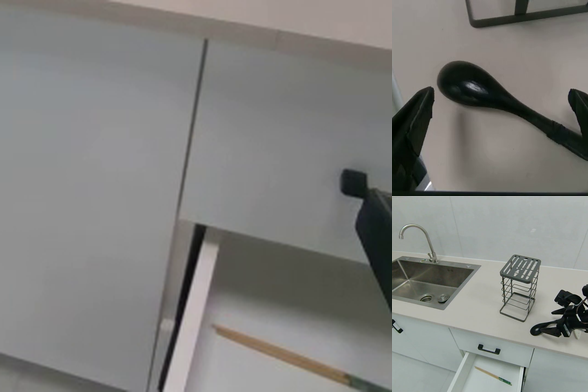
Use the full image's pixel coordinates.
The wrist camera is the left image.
Prompt: Tell me how far into the scene the cabinet doors at (11, 143) sits, measured from the camera. In mm, please. Roughly is fine.
Response: 589

Prompt: What's the depth to the spot at (28, 389) in mm? Roughly is fine.
Response: 995

Prompt: I want to know how far the spot at (352, 153) is from the camera. In mm, please. Roughly is fine.
Response: 532

Prompt: farther from camera: the spot at (37, 159) than the spot at (6, 17)? Write 1 for yes and 0 for no.
Response: 1

Prompt: Estimate the camera's range to the spot at (133, 183). In mm, please. Roughly is fine.
Response: 601

Prompt: What's the depth to the spot at (66, 111) in mm? Roughly is fine.
Response: 548

Prompt: please estimate depth for the spot at (105, 2)
In mm, please. Roughly is fine.
Response: 451

